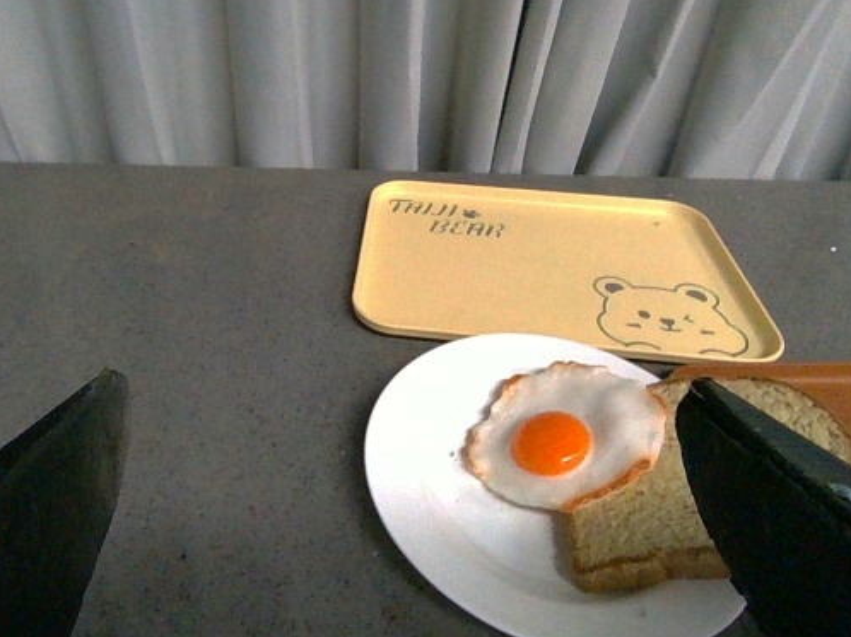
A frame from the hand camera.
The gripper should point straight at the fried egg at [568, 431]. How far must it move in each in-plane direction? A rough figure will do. Correction is 113 millimeters right and 191 millimeters down.
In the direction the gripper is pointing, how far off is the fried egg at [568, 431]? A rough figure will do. Around 186 millimeters to go.
